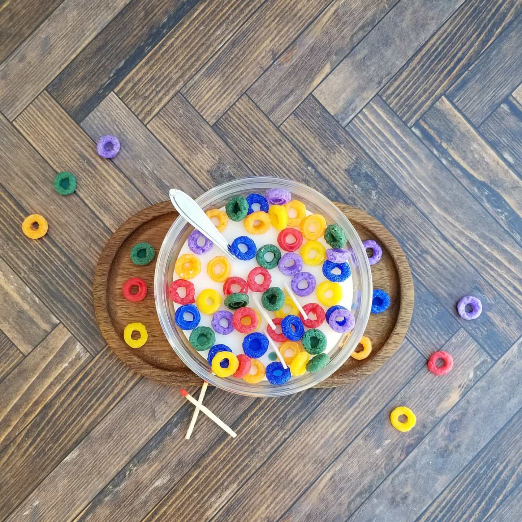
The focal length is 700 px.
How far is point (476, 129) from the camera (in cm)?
51.9
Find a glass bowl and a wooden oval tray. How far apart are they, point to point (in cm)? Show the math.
Glass bowl: pixel (314, 206), depth ~ 47.5 cm
Wooden oval tray: pixel (159, 345), depth ~ 48.0 cm
Difference across the image ~ 14.2 cm
Depth difference = 48.0 - 47.5 = 0.5 cm
Total distance = sqrt(difference across the image**2 + depth difference**2) = sqrt(14.2**2 + 0.5**2) = 14.2 cm
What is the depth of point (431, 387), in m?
0.506
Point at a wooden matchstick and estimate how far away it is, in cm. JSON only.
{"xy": [197, 410], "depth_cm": 49.2}
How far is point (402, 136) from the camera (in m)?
0.516
